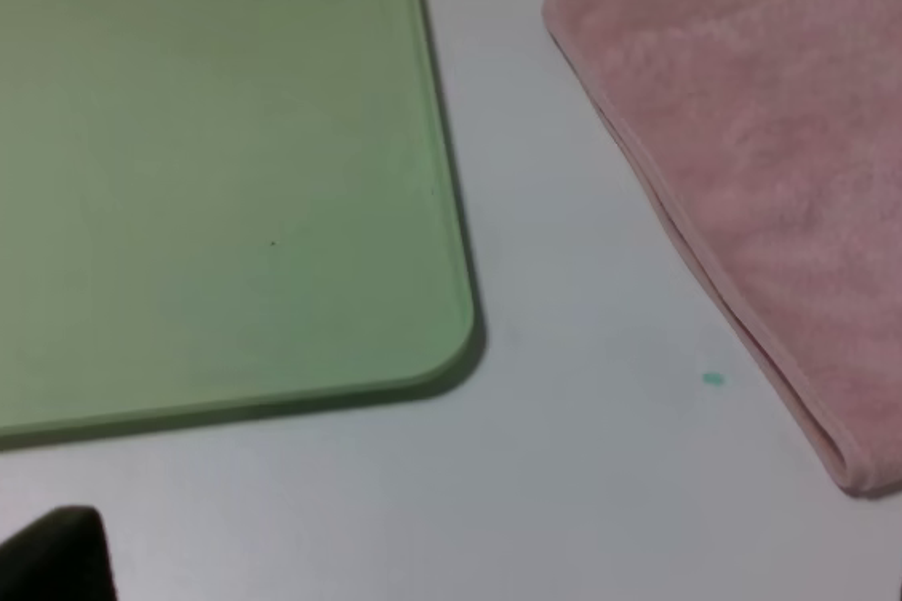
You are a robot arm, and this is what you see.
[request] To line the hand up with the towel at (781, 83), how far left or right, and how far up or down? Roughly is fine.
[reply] right: 0.13 m / up: 0.01 m
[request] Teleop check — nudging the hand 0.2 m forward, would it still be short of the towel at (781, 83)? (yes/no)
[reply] yes
